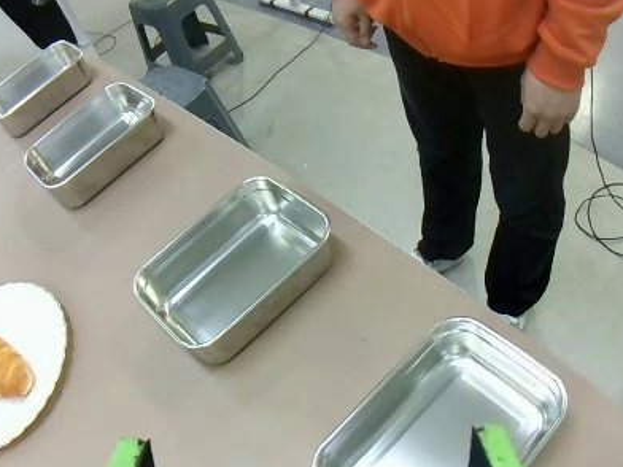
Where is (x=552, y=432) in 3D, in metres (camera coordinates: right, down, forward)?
(0.181, 0.144, 0.382)

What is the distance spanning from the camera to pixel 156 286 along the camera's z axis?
0.568m

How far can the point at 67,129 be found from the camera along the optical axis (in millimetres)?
756

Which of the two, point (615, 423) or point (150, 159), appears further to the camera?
point (150, 159)

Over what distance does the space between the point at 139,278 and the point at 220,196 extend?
0.536 ft

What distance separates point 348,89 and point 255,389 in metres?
1.791

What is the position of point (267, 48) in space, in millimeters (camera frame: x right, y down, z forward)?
(-185, -819, 2439)

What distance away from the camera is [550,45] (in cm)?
66.8

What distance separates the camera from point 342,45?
233.0cm

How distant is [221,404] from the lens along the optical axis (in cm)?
50.7

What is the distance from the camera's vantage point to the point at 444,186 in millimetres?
1311

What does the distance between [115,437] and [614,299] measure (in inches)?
51.80

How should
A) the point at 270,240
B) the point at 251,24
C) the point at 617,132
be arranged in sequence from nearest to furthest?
the point at 270,240, the point at 617,132, the point at 251,24

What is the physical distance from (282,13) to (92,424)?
2.417 metres

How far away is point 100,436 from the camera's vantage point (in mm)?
509

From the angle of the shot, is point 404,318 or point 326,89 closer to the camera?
point 404,318

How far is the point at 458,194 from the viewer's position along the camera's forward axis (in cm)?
132.9

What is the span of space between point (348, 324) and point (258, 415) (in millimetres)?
119

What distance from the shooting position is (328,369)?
19.95 inches

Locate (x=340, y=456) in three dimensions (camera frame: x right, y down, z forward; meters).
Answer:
(0.024, 0.175, 0.427)

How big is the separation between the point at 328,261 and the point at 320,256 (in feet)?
0.067

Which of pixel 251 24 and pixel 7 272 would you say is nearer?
pixel 7 272

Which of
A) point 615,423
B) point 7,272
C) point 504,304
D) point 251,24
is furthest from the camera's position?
point 251,24
